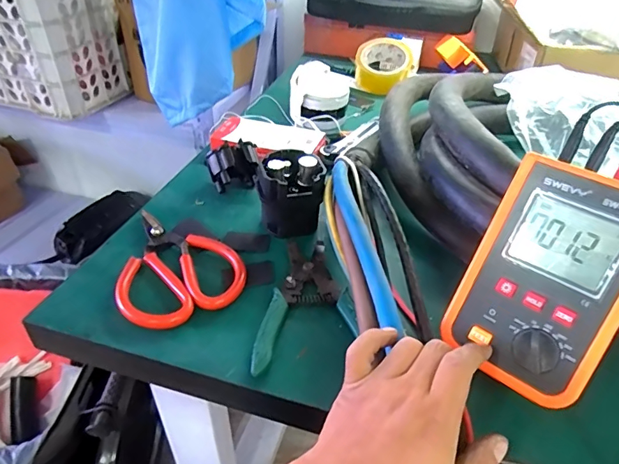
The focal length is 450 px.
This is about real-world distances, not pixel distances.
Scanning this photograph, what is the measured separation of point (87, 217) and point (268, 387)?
1.421 m

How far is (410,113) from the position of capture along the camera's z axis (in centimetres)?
66.4

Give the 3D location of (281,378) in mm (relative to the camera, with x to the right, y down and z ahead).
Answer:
(-22, 114, 346)

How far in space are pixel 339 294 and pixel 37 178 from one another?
188.1 centimetres

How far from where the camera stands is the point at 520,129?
61.2 cm

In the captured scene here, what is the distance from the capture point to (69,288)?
0.426 metres

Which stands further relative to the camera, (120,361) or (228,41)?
(228,41)

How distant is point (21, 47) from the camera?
882 millimetres

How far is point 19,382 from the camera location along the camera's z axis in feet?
2.499

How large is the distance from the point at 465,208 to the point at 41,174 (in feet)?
6.261

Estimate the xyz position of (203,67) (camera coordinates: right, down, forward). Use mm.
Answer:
(-178, -276, 749)

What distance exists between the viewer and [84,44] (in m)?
0.928

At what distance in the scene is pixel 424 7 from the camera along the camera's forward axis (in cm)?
86.2

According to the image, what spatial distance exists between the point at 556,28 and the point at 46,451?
1079 mm

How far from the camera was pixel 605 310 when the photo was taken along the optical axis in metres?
0.289

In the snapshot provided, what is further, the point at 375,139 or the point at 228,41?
the point at 228,41

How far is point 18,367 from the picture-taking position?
0.793m

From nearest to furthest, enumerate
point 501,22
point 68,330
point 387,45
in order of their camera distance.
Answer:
point 68,330 < point 387,45 < point 501,22

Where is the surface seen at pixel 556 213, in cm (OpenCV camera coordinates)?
(17.0, -1.3, 30.8)

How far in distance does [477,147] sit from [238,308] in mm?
277

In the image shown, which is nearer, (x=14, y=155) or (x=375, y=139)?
(x=375, y=139)

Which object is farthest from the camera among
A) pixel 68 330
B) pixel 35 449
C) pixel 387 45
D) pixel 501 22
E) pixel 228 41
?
pixel 501 22

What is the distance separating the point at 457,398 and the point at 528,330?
80mm
